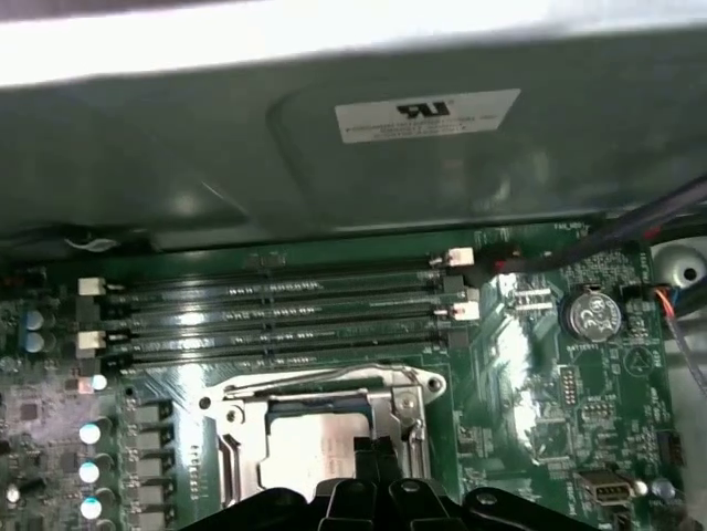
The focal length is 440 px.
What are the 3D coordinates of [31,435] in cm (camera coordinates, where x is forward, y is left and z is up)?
(18.0, 13.4, -6.8)

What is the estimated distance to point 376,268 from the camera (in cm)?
18.1

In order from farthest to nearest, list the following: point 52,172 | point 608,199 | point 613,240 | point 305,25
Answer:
point 608,199, point 613,240, point 52,172, point 305,25

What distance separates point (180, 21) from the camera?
1.40 inches

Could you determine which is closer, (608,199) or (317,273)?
(608,199)

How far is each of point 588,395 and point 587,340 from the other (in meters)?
0.02

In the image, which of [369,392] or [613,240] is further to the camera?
[369,392]

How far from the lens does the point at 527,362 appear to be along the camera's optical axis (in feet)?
0.59

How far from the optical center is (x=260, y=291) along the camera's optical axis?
7.16 inches

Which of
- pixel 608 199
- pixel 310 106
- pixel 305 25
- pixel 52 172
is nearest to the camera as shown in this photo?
pixel 305 25

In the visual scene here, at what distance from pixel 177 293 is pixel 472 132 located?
142mm

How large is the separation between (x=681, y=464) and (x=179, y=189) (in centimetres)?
20.5

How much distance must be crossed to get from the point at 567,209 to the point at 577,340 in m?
0.05

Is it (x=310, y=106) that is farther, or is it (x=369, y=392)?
(x=369, y=392)

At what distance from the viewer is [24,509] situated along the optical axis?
17.7 cm

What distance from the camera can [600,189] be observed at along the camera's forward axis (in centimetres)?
14.0

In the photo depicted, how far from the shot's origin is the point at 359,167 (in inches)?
4.04

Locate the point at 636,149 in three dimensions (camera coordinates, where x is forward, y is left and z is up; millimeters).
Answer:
(103, -67, 29)

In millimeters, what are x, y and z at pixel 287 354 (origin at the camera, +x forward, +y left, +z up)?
(179, 27, -34)

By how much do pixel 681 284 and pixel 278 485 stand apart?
0.19 meters

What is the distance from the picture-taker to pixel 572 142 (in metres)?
0.09

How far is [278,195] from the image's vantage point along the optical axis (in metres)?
0.12

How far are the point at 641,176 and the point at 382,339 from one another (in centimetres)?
10.5
